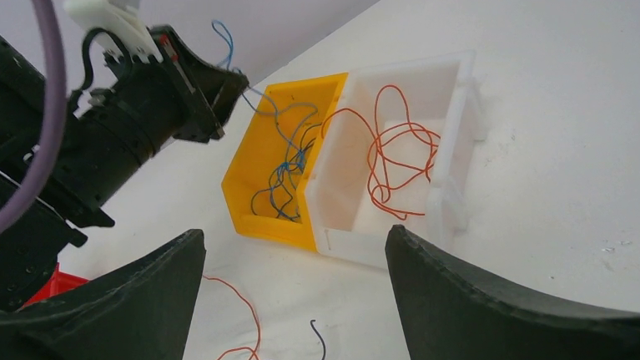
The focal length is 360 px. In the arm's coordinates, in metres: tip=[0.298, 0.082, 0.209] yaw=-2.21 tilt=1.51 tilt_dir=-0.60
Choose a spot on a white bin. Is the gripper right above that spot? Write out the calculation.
White bin: at (441, 98)
Spot straight below the gripper: (439, 331)
Error right in the image ~ 0.059 m
Error up in the image ~ 0.187 m
Image right, in the arm's axes = (cos(yaw), sin(yaw)) = (cos(-2.21), sin(-2.21)) = (-0.597, -0.803)
Image up, in the arm's axes = (-sin(yaw), cos(yaw)) = (0.803, -0.597)
Move = error right * image right + error up * image up = 0.059 * (-0.597, -0.803) + 0.187 * (0.803, -0.597) = (0.115, -0.159) m
New position = tip + move = (0.298, 0.082) + (0.115, -0.159) = (0.413, -0.077) m
Length of the move = sqrt(0.115**2 + (-0.159)**2) = 0.196 m
Lined up (within 0.02 m)? 0.196 >= 0.02, so no
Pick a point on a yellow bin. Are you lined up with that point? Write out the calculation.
Yellow bin: at (259, 155)
Spot straight below the gripper: (439, 331)
Error right in the image ~ -0.148 m
Error up in the image ~ 0.210 m
Image right, in the arm's axes = (cos(yaw), sin(yaw)) = (cos(-2.21), sin(-2.21)) = (-0.597, -0.803)
Image up, in the arm's axes = (-sin(yaw), cos(yaw)) = (0.803, -0.597)
Move = error right * image right + error up * image up = -0.148 * (-0.597, -0.803) + 0.210 * (0.803, -0.597) = (0.257, -0.007) m
New position = tip + move = (0.298, 0.082) + (0.257, -0.007) = (0.555, 0.075) m
Length of the move = sqrt(0.257**2 + (-0.007)**2) = 0.257 m
Lined up (within 0.02 m)? 0.257 >= 0.02, so no
